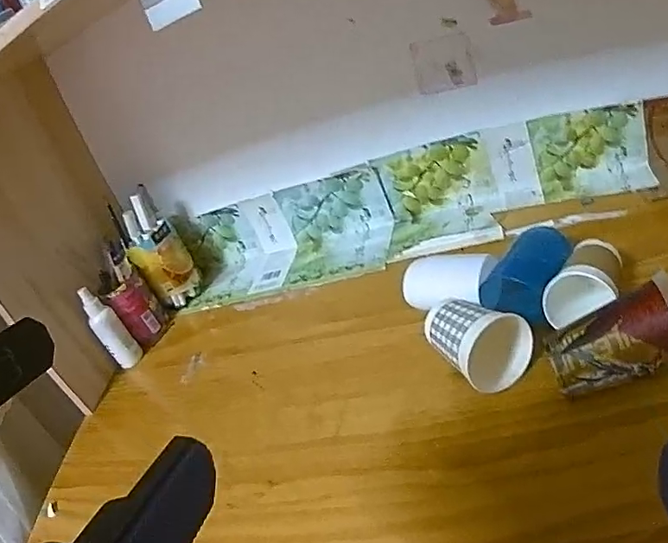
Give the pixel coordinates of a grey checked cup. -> column 479, row 336
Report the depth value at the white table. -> This image doesn't seem to have a white table in it.
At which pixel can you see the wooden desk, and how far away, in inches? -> column 388, row 453, 17.0 inches
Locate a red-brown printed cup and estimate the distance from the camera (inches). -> column 621, row 341, 13.6 inches
